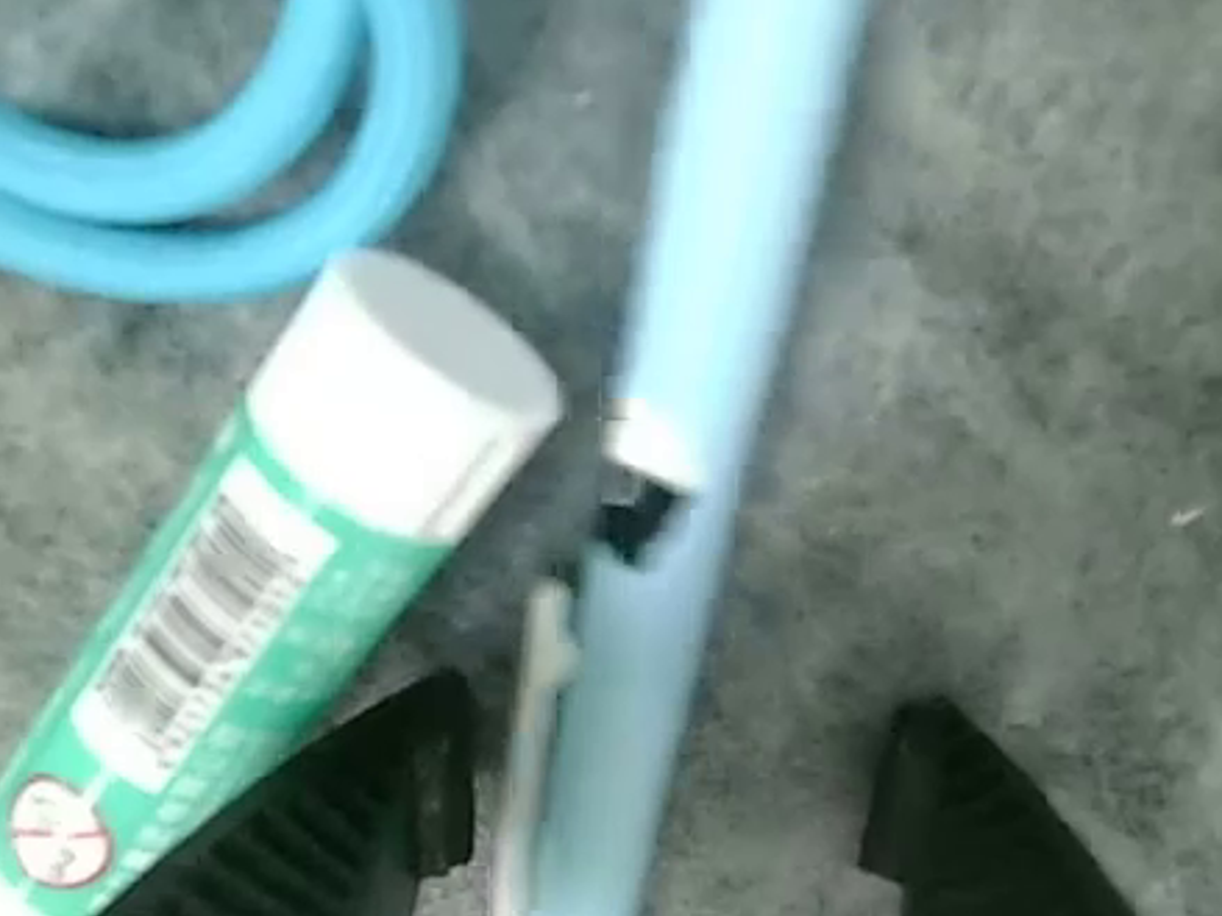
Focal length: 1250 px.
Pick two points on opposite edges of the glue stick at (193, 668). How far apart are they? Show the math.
Physical size ≈ 2.0 cm
Edge pixels: (113, 605), (294, 748)
Apparent size = √((294 − 113)² + (748 − 605)²) = 231 px
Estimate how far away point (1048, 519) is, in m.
0.10
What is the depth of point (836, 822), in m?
0.12
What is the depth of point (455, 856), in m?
0.12
